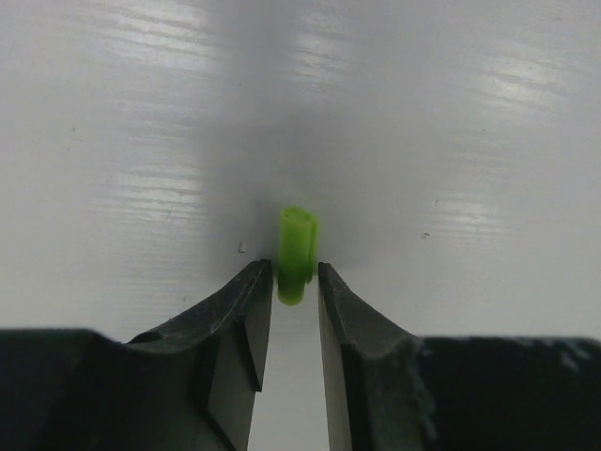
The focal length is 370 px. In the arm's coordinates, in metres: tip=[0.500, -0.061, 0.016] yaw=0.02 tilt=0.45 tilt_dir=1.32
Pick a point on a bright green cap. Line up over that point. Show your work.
Bright green cap: pixel (299, 225)
Where the gripper would land: (293, 268)
Gap right in the image: about 0.001 m
Gap up in the image: about 0.023 m
Image right, in the arm's axes = (cos(yaw), sin(yaw)) = (cos(0.02), sin(0.02)) = (1.000, 0.020)
Image up, in the arm's axes = (-sin(yaw), cos(yaw)) = (-0.020, 1.000)
Move = gap right * image right + gap up * image up = 0.001 * (1.000, 0.020) + 0.023 * (-0.020, 1.000) = (0.001, 0.023) m
Goal = tip + move = (0.500, -0.061) + (0.001, 0.023) = (0.501, -0.038) m
Length of the move = sqrt(0.001^2 + 0.023^2) = 0.023 m
Lined up to begin with (within 0.02 m)? 0.023 >= 0.02, so no
